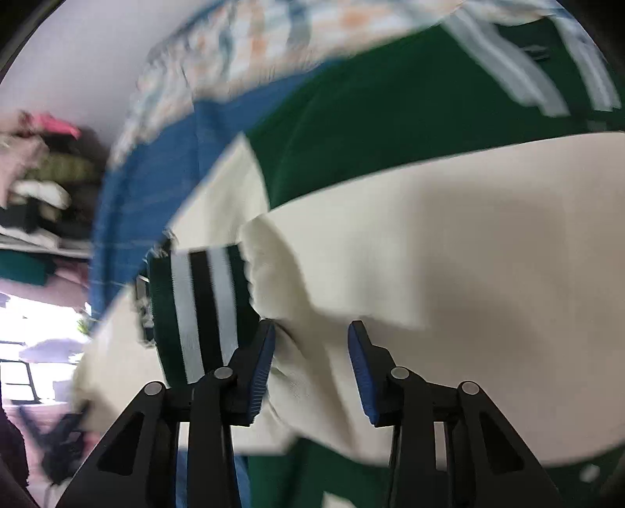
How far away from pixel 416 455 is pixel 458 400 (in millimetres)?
30

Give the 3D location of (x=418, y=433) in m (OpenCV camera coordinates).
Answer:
(0.028, 0.045, 0.047)

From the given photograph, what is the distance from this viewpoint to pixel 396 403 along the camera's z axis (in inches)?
2.50

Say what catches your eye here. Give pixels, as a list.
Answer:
- green varsity jacket [390,117]

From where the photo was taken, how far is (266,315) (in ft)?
0.417

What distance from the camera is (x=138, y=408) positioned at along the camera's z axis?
0.049 meters

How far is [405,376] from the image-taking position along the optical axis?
0.233 ft

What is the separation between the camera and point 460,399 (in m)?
0.058

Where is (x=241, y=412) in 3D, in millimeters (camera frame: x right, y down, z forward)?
(-20, 43, 58)

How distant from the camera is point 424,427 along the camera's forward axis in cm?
4.9

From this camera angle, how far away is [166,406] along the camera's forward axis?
56 millimetres

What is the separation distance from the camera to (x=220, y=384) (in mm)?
66
